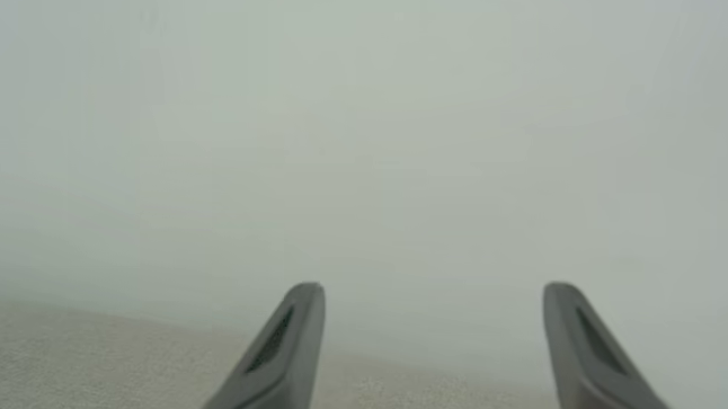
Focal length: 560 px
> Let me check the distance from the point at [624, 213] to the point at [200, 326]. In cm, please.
Roughly 53.1 cm in a straight line.
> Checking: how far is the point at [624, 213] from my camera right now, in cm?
It's about 55.7 cm away.
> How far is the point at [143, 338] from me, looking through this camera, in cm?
It's roughly 49.7 cm from the lens.
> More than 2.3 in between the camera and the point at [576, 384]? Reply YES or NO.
YES.
